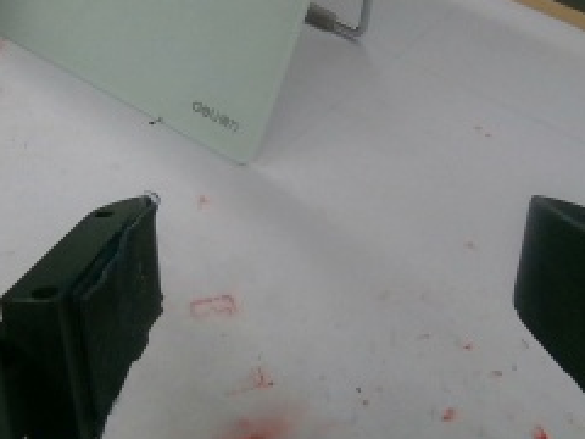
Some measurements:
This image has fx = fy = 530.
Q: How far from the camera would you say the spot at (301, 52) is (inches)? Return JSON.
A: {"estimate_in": 11.2}
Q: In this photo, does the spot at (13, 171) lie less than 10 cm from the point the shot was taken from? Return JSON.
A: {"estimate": false}
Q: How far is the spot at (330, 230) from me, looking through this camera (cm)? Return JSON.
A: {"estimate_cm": 19.8}
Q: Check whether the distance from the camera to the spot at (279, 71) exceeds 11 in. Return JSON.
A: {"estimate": false}
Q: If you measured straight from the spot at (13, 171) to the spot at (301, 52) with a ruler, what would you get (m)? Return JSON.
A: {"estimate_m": 0.158}
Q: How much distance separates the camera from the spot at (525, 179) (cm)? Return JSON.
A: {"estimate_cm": 24.1}
